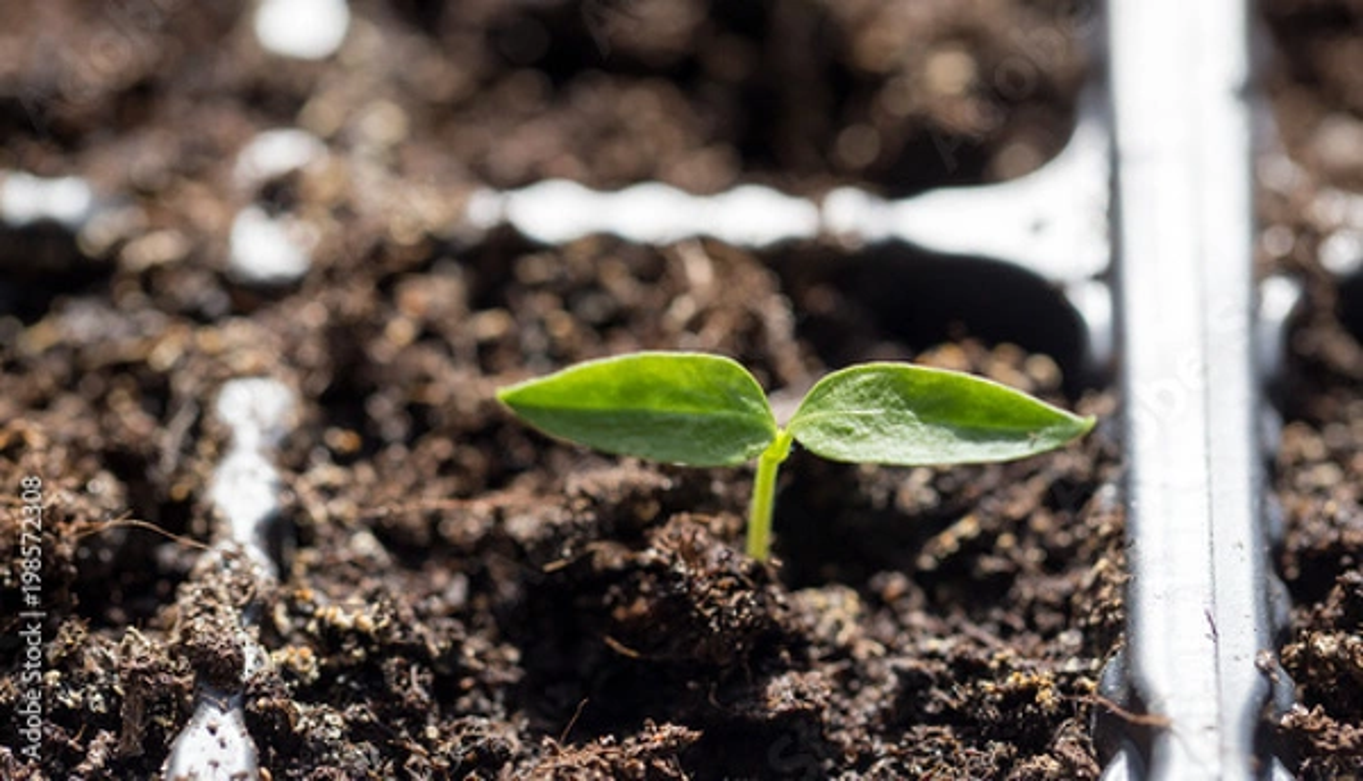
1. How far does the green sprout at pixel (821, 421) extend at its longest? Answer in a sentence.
It comes to about 1.4 inches.
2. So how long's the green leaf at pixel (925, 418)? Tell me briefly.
0.7 inches or so.
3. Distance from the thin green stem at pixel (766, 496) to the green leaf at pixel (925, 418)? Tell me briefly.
approx 0.5 inches
